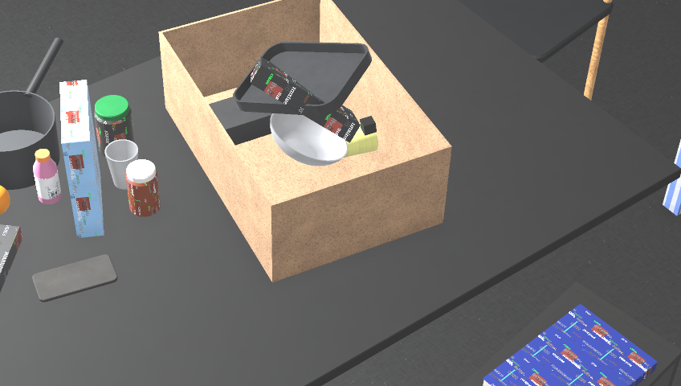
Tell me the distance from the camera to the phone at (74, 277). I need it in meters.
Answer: 2.62 m
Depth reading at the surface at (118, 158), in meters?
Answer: 2.82 m
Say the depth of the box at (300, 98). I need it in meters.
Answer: 2.66 m
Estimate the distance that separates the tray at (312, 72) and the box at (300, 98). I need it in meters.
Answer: 0.14 m
